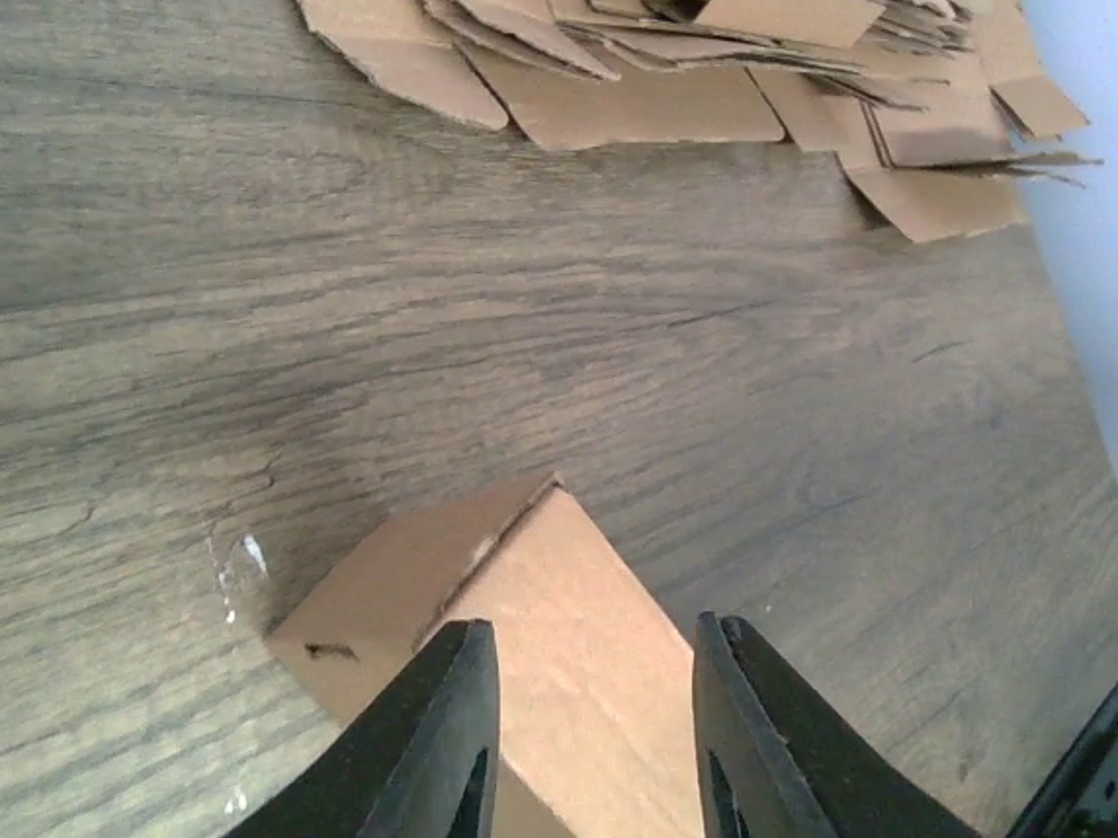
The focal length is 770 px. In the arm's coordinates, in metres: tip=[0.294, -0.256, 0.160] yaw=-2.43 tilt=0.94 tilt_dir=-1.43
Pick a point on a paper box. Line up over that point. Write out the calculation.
Paper box: pixel (599, 772)
Where the gripper would land: (341, 649)
Offset right in the picture ≈ 0.044 m
Offset up in the picture ≈ -0.024 m
Picture right, in the arm's axes = (cos(yaw), sin(yaw)) = (cos(-2.43), sin(-2.43)) = (-0.757, -0.653)
Picture up, in the arm's axes = (-sin(yaw), cos(yaw)) = (0.653, -0.757)
Move = offset right × picture right + offset up × picture up = 0.044 × (-0.757, -0.653) + (-0.024) × (0.653, -0.757) = (-0.049, -0.011) m
Goal = tip + move = (0.294, -0.256) + (-0.049, -0.011) = (0.245, -0.267) m
Length of the move = √((-0.049)² + (-0.011)²) = 0.050 m
Lined up before moving (within 0.02 m)? 0.050 ≥ 0.02, so no
